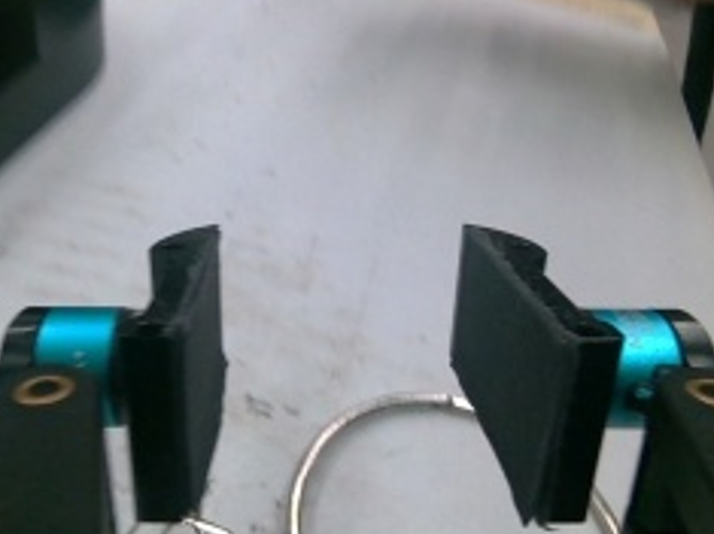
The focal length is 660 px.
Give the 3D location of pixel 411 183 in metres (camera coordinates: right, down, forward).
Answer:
(0.022, -0.035, 0.280)

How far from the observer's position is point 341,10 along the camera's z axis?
394 mm

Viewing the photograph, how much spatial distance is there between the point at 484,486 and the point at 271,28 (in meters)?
0.272

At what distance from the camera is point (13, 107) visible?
229mm

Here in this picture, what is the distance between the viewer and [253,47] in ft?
1.119

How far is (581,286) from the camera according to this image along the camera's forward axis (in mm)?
256

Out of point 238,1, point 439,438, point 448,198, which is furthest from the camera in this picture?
point 238,1

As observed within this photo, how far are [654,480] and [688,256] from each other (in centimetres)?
23.1

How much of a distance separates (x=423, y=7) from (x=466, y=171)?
0.563ft

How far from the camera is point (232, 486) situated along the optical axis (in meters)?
0.168

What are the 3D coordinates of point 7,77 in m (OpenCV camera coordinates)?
(-0.147, -0.080, 0.262)

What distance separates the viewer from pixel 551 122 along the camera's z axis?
0.343 meters

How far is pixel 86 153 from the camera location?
0.252m

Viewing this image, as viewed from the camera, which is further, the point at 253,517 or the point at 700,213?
the point at 700,213

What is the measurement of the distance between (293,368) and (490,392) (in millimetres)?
107

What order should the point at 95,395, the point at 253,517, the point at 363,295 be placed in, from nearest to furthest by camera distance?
the point at 95,395 < the point at 253,517 < the point at 363,295

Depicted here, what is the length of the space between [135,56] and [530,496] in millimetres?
291

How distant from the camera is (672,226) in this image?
0.978ft

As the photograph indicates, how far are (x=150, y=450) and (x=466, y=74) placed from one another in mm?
322

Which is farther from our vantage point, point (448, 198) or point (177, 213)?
point (448, 198)

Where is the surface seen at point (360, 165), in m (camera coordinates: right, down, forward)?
(0.000, -0.043, 0.283)

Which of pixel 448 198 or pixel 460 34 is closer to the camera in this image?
pixel 448 198

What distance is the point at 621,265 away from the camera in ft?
0.887
